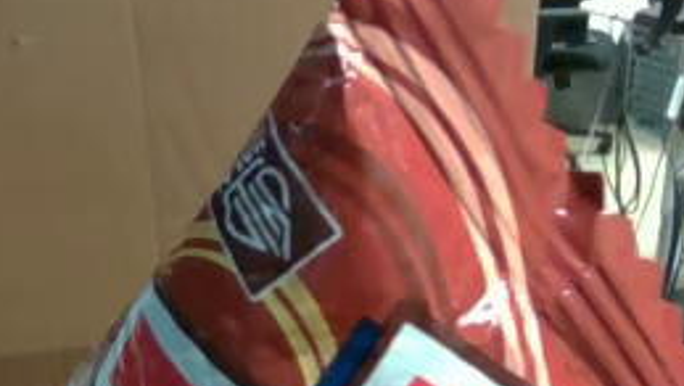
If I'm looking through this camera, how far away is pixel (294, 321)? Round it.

around 8 centimeters

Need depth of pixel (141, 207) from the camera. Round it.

around 93 centimeters

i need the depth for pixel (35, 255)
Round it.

around 92 centimeters

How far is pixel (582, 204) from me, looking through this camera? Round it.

around 9 centimeters

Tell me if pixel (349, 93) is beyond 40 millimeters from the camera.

yes

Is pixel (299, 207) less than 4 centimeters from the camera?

no

